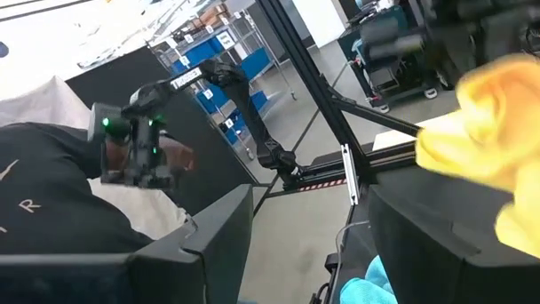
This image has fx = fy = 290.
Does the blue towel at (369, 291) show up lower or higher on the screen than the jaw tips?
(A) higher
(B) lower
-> B
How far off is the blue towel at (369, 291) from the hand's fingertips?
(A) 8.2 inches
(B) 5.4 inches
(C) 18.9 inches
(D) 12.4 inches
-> D
